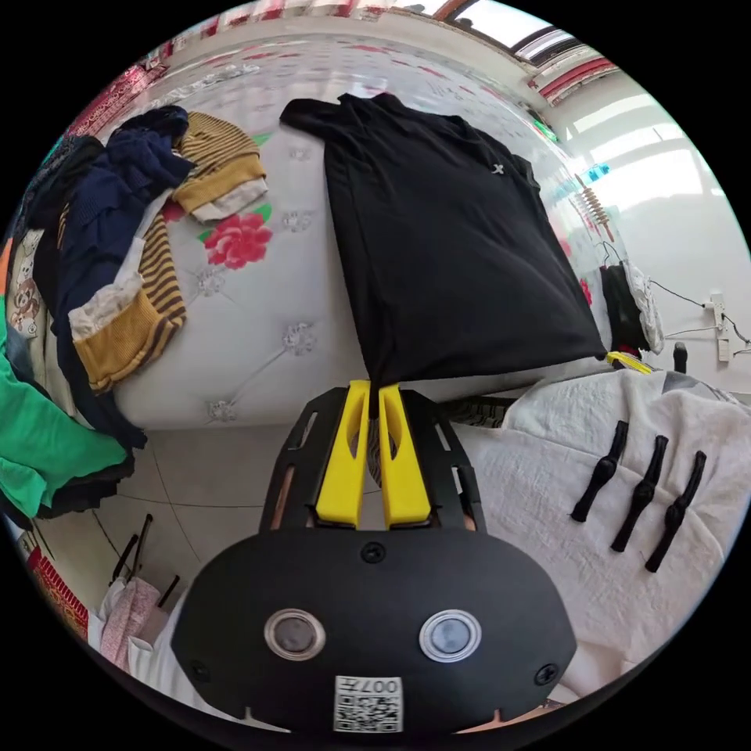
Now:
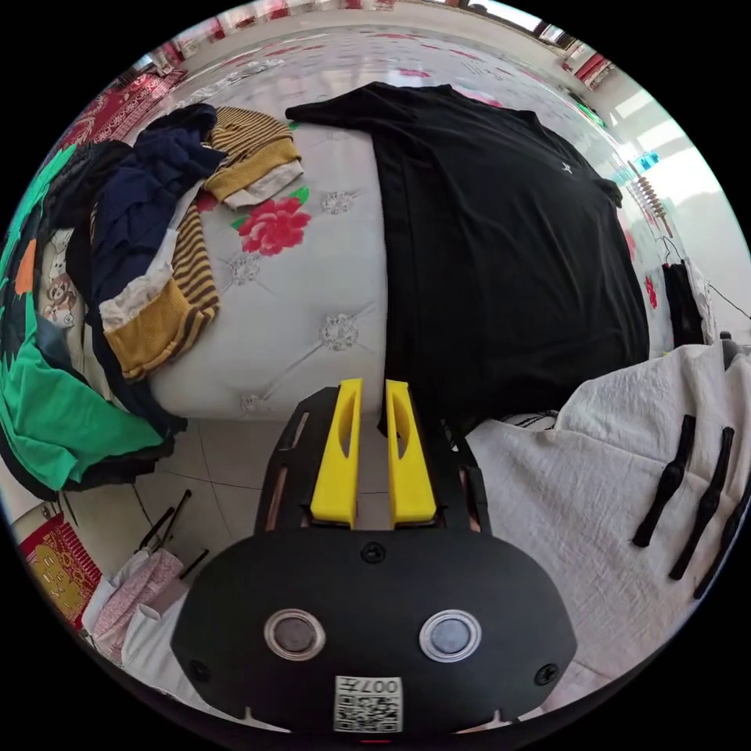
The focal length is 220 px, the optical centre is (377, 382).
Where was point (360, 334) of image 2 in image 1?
[319, 340]
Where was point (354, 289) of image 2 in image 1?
[313, 301]
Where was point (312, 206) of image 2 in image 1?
[274, 223]
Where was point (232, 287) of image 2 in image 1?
[199, 298]
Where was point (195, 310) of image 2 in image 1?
[165, 319]
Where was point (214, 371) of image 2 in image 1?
[182, 379]
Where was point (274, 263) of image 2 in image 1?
[238, 275]
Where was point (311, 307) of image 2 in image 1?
[274, 317]
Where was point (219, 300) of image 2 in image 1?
[186, 310]
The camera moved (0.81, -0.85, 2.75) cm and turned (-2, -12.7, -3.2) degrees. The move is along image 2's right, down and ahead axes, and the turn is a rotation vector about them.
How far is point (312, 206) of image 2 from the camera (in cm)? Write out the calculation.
Match in image 1: (274, 223)
Lens distortion: too large to triangulate
Depth ≈ 19.3 cm
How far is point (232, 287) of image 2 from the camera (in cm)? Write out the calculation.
Match in image 1: (199, 298)
Lens distortion: too large to triangulate
Depth ≈ 19.2 cm
